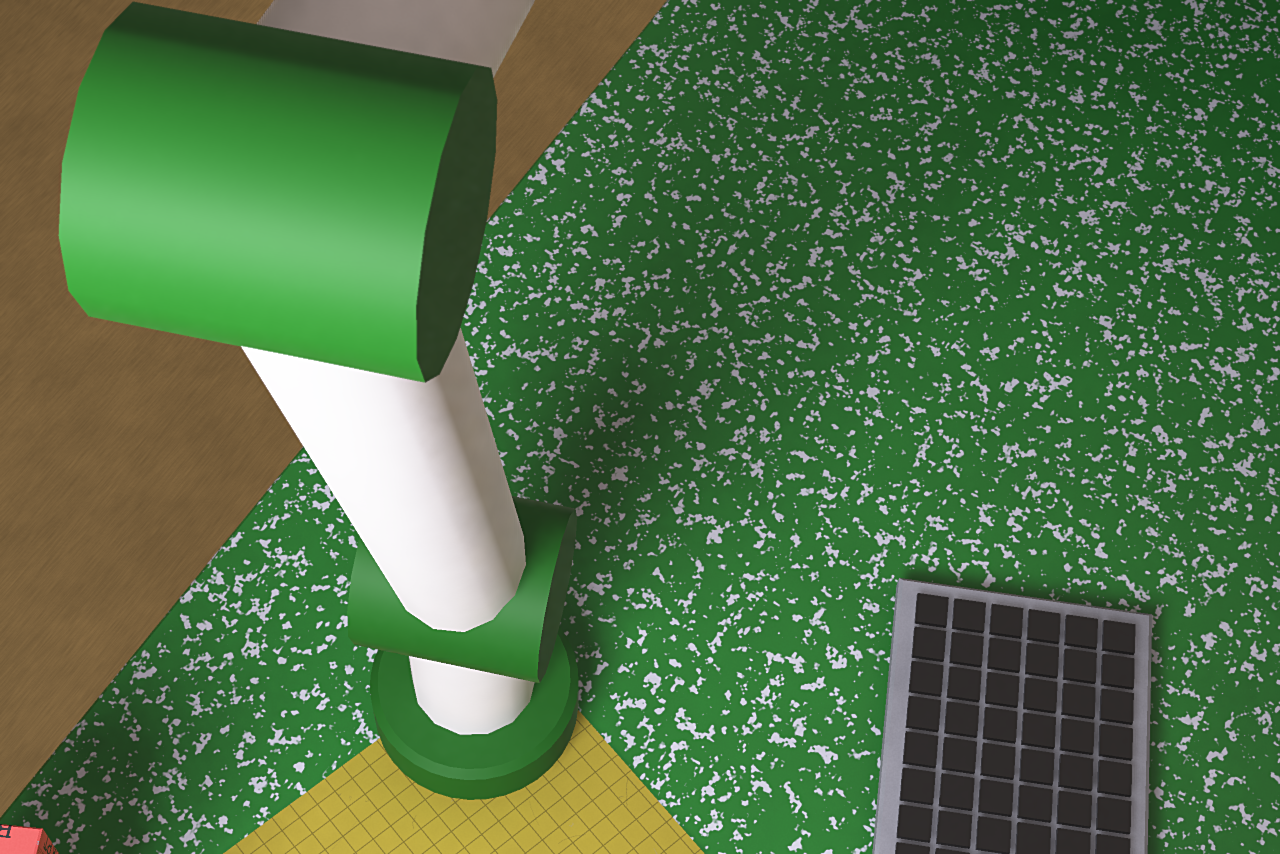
From where the camera stands, is pixel <237, 16> or pixel <993, 604> closer?
Answer: pixel <993, 604>
Next, the distance between pixel <149, 225> and pixel <237, 16>. [centimeters] Digits only.
Answer: 164.9
Depth to pixel <149, 225>, please. [centimeters] Digits only.
Answer: 45.9
I'd like to know the distance between pixel <922, 603> and pixel <993, 604>. [centimeters] Digits only.
Answer: 3.6
